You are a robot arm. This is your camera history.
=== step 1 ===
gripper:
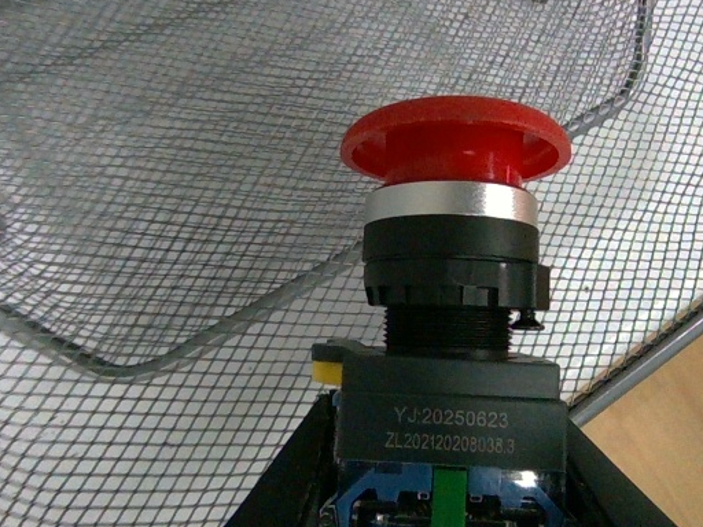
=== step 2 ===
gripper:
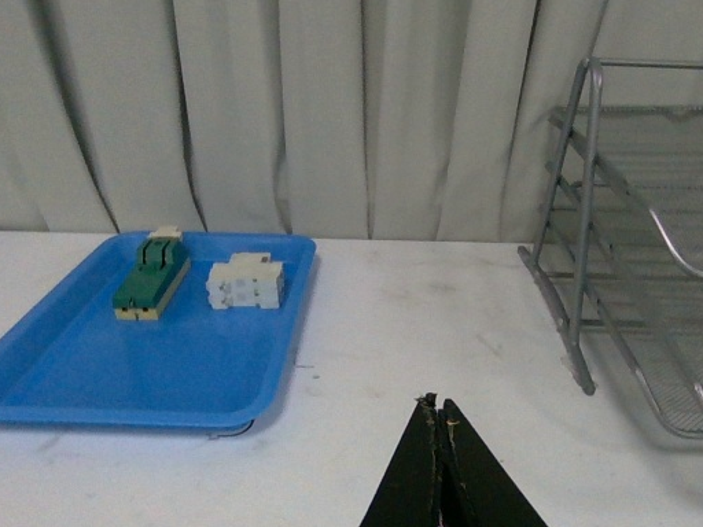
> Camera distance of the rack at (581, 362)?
approx. 497 millimetres
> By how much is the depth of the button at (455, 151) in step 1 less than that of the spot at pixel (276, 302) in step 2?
511 millimetres
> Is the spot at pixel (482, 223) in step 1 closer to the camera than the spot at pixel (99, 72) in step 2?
yep
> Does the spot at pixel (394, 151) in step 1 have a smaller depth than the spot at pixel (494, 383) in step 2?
yep
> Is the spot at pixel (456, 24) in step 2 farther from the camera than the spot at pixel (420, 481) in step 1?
yep
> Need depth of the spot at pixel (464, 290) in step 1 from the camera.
approx. 77 millimetres
